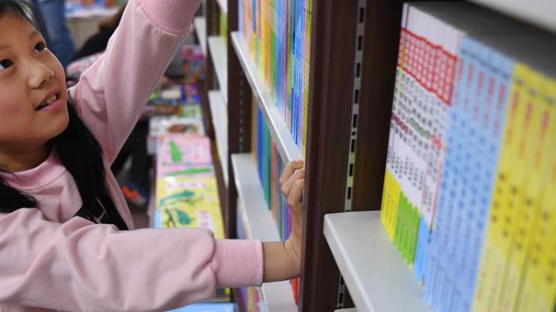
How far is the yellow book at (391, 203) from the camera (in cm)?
78.4
